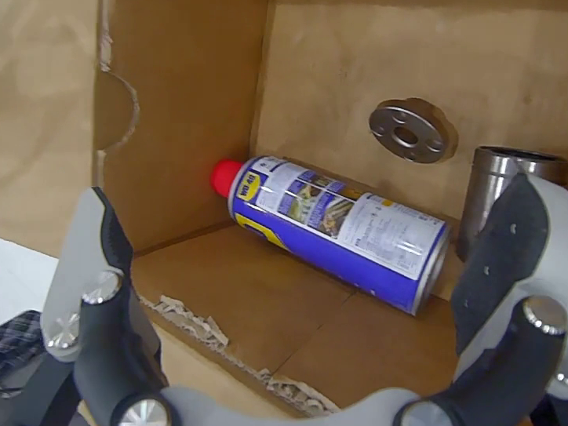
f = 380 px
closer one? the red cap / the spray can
The spray can is in front.

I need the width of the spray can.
I'd put it at 6.4 centimeters.

